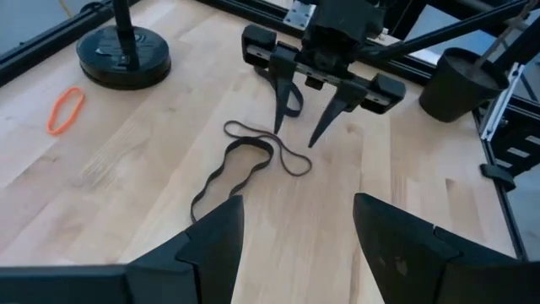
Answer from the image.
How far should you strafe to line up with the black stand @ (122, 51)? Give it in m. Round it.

left: 0.23

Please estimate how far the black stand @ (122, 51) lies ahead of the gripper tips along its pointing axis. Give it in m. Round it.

0.33

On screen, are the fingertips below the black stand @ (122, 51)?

yes

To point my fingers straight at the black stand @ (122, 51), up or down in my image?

up

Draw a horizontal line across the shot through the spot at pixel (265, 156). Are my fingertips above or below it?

below

